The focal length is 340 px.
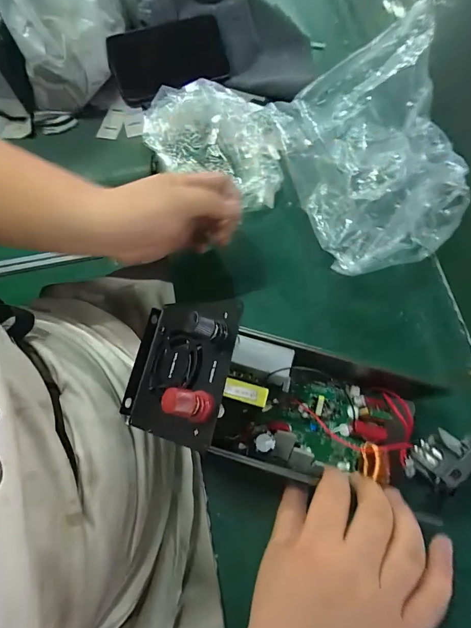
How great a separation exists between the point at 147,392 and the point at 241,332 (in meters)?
0.087

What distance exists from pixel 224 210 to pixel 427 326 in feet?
0.764

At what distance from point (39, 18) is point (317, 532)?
0.543 meters

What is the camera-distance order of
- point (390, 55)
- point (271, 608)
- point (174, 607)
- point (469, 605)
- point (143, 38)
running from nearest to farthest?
point (271, 608) → point (469, 605) → point (174, 607) → point (390, 55) → point (143, 38)

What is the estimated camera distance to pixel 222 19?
46.0cm

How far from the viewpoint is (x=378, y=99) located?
0.426 metres

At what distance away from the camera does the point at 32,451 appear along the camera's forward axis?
0.228 meters

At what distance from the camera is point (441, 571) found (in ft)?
0.646

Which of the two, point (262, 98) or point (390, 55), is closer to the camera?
point (390, 55)

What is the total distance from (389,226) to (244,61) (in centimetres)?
31.6

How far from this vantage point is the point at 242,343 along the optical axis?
0.921 ft

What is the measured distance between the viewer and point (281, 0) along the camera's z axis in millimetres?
654

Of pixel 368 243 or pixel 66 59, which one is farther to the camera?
pixel 66 59

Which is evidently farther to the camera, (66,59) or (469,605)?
(66,59)

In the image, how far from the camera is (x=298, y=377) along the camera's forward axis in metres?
0.315

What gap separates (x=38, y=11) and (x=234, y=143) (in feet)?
0.800

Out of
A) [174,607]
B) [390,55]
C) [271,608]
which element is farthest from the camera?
[390,55]

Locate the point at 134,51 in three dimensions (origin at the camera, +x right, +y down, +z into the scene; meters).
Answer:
(-0.127, -0.328, 0.441)

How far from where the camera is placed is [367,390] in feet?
1.019

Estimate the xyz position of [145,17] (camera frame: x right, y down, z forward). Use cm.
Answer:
(-11.1, -36.5, 43.6)

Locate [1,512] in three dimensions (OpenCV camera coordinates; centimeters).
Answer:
(-13.5, 11.5, 18.9)

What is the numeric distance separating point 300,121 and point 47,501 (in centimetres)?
44.3

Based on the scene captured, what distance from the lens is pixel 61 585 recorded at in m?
0.226
